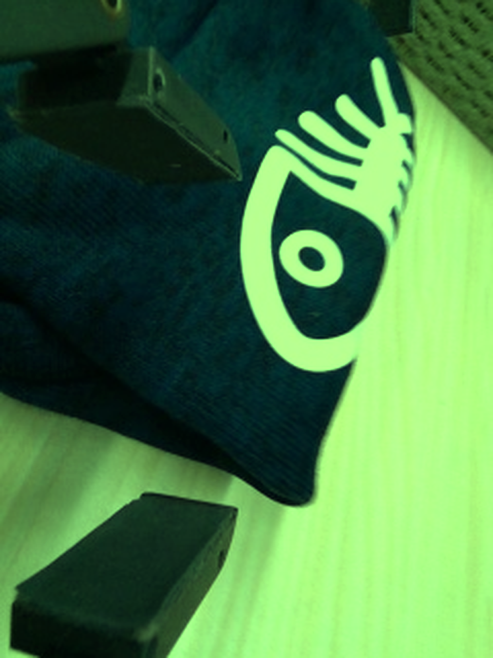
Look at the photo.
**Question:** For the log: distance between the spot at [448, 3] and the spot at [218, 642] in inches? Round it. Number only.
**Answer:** 15

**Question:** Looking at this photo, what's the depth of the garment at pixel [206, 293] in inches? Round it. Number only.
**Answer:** 5

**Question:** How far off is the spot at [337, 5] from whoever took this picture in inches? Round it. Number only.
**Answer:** 7

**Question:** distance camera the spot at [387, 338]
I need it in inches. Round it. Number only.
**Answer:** 9

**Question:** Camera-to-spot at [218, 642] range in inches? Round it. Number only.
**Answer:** 6

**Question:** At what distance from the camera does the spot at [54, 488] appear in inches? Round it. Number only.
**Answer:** 5

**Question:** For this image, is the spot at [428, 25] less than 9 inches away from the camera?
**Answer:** no

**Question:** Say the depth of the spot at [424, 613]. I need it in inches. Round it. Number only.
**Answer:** 7

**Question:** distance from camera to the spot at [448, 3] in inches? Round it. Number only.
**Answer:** 11

